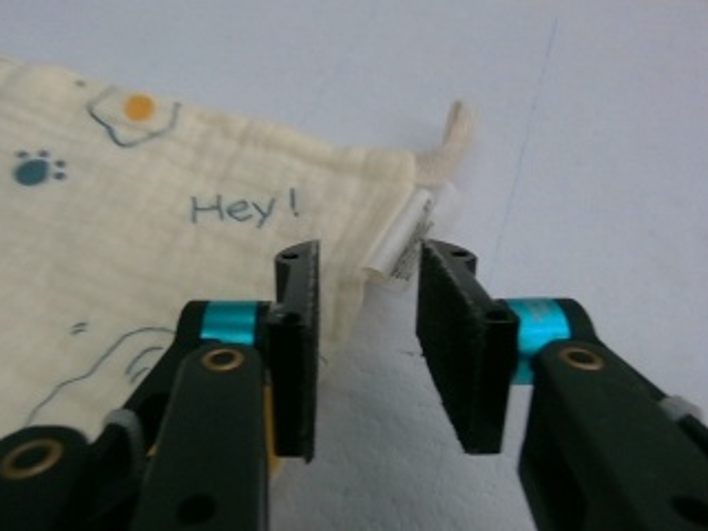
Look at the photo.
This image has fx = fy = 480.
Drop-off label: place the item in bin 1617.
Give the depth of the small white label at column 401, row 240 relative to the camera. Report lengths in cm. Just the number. 14.1
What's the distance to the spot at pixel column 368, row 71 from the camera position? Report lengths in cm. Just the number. 18.0
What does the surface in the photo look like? It is a plain, pale white or light grey surface with a faint line on it.
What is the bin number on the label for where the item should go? Bin 1617
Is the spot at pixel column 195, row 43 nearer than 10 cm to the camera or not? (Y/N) N
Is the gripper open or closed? The gripper is open, with a gap between its two fingers.
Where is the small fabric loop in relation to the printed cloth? The loop is attached to the corner of the cloth.
